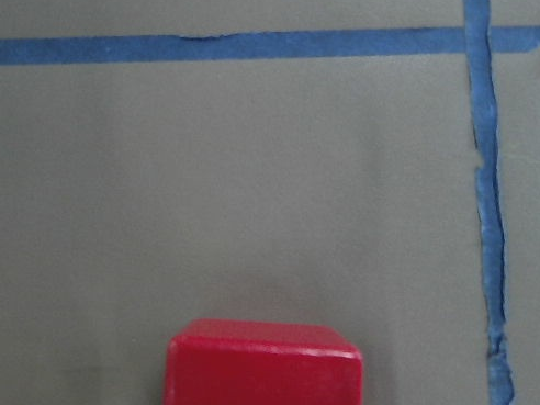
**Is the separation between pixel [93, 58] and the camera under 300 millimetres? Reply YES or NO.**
YES

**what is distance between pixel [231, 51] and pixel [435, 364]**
134 millimetres or so.

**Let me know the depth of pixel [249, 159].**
Approximately 185 millimetres.

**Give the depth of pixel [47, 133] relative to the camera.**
It's 183 millimetres away.

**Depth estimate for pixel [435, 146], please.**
The depth is 188 millimetres.

